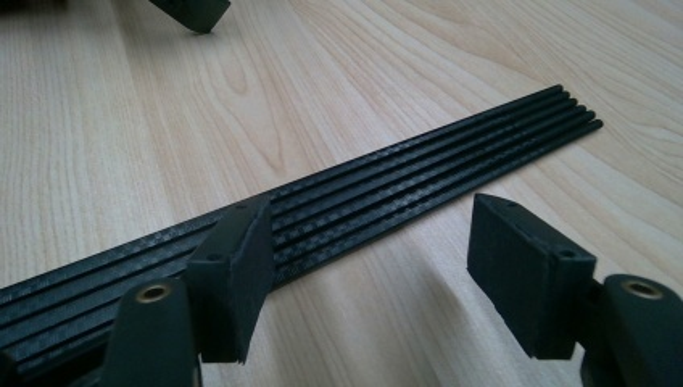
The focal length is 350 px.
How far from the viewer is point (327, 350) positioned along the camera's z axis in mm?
103

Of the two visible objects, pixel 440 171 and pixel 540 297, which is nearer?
pixel 540 297

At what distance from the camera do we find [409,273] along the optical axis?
0.116 metres

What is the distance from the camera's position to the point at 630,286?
6.2cm

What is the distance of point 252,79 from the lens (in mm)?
165

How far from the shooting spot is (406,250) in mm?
121

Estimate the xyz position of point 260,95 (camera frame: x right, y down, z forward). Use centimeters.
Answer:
(-3.7, -4.4, 15.9)

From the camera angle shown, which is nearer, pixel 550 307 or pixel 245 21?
pixel 550 307

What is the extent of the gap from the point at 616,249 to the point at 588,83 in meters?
0.089

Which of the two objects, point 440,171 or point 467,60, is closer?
point 440,171

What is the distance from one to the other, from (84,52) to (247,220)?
6.31 inches

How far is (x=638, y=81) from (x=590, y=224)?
0.312 ft

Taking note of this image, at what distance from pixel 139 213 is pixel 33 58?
0.114 metres

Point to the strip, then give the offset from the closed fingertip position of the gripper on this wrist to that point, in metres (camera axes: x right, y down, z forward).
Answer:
[363,189], offset (-0.001, -0.008, 0.016)

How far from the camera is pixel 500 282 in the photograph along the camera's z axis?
8.1cm

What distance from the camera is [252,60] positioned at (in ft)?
0.565

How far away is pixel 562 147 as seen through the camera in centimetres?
14.6

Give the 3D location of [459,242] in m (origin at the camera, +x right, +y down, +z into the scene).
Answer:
(0.042, 0.017, 0.122)
